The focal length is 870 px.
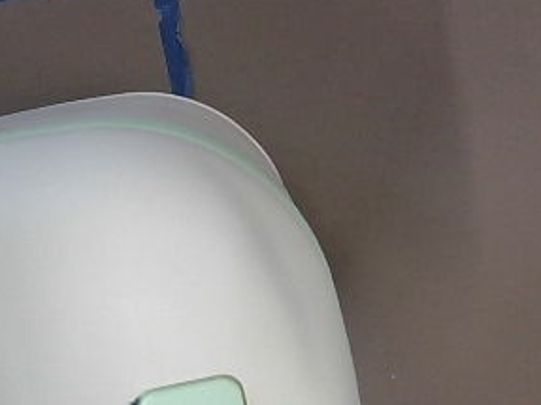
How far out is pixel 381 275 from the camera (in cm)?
38.9

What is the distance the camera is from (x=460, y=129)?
37.6cm

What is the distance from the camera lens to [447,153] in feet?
1.241

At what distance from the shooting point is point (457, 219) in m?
0.385

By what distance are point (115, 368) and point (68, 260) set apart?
2.7 cm

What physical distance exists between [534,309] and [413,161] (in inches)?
3.42

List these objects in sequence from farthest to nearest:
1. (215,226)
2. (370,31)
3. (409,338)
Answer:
1. (409,338)
2. (370,31)
3. (215,226)

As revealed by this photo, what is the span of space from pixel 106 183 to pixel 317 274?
0.190 ft

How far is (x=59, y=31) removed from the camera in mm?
359

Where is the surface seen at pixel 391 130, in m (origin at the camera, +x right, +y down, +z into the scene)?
(0.050, -0.030, 0.375)

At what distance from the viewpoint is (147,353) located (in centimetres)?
19.5

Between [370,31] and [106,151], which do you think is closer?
[106,151]

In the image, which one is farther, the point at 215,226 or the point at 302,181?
the point at 302,181

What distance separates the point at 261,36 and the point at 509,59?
0.337 feet

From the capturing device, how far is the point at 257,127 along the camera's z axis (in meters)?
0.372

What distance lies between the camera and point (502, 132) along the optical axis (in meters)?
0.378

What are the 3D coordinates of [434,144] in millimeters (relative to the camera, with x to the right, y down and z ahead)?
(69, -25, 377)

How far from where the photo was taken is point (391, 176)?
1.245 ft

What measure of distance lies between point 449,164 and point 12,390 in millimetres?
237

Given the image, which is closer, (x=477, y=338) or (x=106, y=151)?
(x=106, y=151)

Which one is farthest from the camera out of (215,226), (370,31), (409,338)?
(409,338)

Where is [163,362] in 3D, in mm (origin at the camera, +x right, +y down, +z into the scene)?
(-24, 36, 196)
